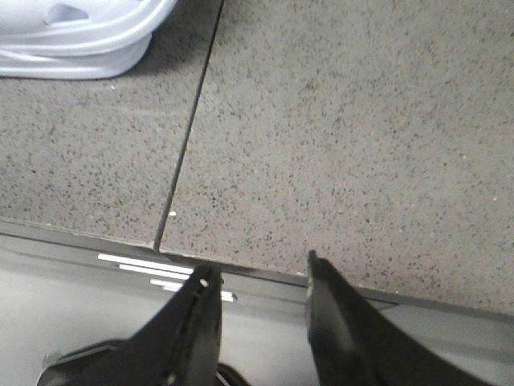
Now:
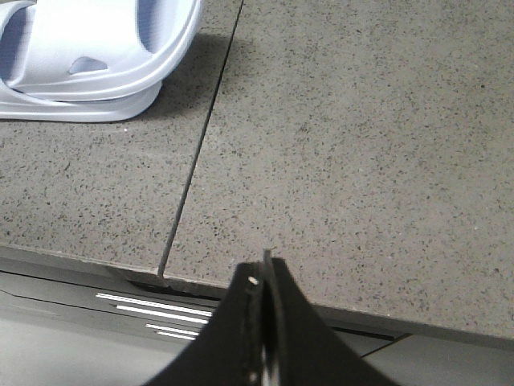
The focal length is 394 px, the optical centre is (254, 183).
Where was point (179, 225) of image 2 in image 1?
[175, 196]
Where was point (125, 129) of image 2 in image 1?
[113, 87]
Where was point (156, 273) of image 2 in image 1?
[151, 246]
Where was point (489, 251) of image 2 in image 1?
[508, 224]
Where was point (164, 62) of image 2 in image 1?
[151, 11]
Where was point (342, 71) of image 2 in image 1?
[354, 17]
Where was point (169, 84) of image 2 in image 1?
[160, 34]
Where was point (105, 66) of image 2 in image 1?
[86, 15]
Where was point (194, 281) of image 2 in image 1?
[192, 255]
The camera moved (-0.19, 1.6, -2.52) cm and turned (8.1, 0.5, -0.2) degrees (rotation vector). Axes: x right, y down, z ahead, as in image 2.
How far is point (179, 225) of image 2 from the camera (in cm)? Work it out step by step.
In image 1: (175, 196)
Lens distortion: small
With the camera's turn undone = (175, 196) rotated by (-8.1, -0.5, 0.2) degrees = (170, 252)
Parallax in y = 252 - 225 = 27 px
Pixels from centre = 252 - 183 = 69 px
Depth = (focal length * move down - pixels from centre * move ahead) / parallax = (394 * 1.6 - 69 * (-2.52)) / 27 = (630.4 - (-173.88)) / 27 = 804.28 / 27 = 29.8 cm
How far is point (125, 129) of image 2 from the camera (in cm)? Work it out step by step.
In image 1: (113, 87)
Lens distortion: small
With the camera's turn undone = (113, 87) rotated by (-8.1, -0.5, 0.2) degrees = (113, 144)
Parallax in y = 144 - 129 = 15 px
Pixels from centre = 144 - 183 = -39 px
Depth = (focal length * move down - pixels from centre * move ahead) / parallax = (394 * 1.6 - (-39) * (-2.52)) / 15 = (630.4 - 98.28) / 15 = 532.12 / 15 = 35.5 cm
